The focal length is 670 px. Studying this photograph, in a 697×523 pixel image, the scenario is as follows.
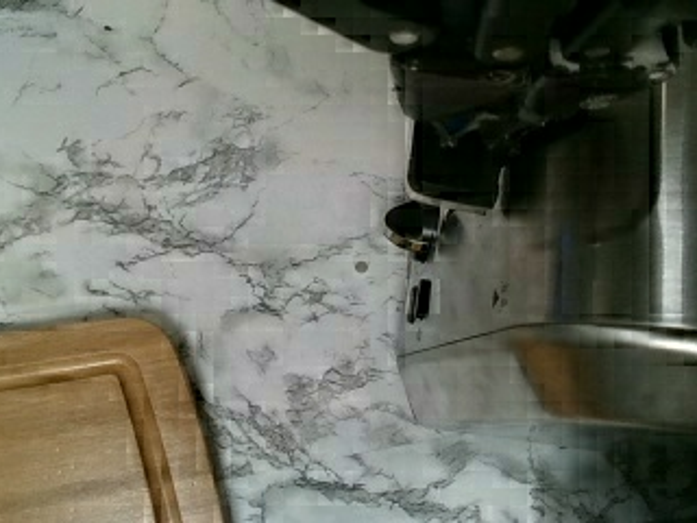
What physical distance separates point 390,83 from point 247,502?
0.707ft

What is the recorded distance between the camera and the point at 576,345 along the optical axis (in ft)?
0.520

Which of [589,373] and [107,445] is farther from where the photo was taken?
[107,445]

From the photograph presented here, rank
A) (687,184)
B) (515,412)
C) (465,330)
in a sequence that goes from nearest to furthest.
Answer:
(687,184)
(515,412)
(465,330)

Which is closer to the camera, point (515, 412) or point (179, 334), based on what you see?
point (515, 412)

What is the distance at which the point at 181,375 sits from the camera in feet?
0.951

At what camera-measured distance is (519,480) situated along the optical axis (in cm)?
31.8

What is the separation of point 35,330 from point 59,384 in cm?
2.6

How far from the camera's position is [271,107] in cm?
33.8

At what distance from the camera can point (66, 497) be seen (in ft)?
0.900

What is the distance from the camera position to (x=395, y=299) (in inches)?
12.92

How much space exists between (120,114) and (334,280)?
0.430 feet

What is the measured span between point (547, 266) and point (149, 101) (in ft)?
0.765

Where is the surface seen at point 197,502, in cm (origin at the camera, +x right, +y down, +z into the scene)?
(-6.3, 9.9, 28.0)

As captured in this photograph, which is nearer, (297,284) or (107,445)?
(107,445)

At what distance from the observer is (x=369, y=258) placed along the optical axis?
33.0 cm

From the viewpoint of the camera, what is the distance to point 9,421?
277 mm

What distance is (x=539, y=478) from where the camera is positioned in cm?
32.0

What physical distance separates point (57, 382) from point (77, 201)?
0.086 metres

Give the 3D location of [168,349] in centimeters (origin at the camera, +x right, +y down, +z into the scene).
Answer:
(-7.7, 3.8, 29.1)

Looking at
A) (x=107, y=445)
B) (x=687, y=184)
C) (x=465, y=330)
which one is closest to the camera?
(x=687, y=184)

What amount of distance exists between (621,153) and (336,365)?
190mm

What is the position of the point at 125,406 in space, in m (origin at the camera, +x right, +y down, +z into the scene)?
(-0.093, 0.061, 0.284)
